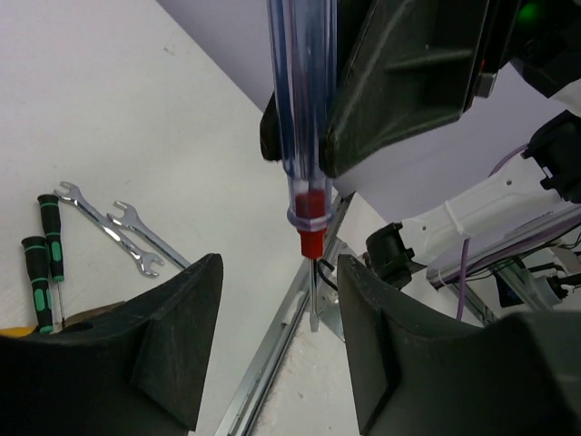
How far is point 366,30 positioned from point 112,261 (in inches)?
15.16

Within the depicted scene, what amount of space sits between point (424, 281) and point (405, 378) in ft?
2.749

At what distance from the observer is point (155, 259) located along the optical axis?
1.405ft

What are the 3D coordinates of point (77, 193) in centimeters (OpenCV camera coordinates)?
(-24.8, -3.4, 40.5)

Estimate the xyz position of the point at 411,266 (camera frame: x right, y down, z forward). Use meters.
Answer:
(0.170, 0.062, 0.505)

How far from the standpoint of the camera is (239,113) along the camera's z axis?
718mm

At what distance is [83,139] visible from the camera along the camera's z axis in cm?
44.9

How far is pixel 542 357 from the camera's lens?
33mm

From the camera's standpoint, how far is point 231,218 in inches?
21.66

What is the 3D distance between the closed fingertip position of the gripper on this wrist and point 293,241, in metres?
0.473

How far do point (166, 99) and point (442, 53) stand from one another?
0.566 meters

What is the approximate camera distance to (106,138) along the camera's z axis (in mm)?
474

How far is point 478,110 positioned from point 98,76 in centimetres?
66.3

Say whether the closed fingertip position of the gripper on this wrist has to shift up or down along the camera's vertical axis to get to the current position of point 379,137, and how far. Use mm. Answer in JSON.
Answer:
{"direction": "up", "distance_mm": 42}

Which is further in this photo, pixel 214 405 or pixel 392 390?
pixel 214 405

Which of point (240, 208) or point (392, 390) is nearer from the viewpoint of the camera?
point (392, 390)

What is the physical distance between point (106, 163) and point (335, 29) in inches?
17.72

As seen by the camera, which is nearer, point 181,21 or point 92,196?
point 92,196

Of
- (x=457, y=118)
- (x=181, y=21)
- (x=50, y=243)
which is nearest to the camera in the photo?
(x=457, y=118)

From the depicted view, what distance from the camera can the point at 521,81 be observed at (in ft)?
2.058

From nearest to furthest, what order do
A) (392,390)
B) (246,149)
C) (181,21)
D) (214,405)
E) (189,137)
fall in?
(392,390), (214,405), (189,137), (246,149), (181,21)

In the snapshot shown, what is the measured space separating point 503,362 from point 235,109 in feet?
2.405

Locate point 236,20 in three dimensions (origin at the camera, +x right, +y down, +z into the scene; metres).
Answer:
(-0.119, -0.426, 0.740)

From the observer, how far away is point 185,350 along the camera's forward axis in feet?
0.328

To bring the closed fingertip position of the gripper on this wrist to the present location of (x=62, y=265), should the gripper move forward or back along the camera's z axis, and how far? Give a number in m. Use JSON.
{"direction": "forward", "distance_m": 0.196}

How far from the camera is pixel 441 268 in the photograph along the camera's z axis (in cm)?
85.2

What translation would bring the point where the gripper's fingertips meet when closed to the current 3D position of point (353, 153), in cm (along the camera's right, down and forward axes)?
(2.2, -3.5, -5.4)
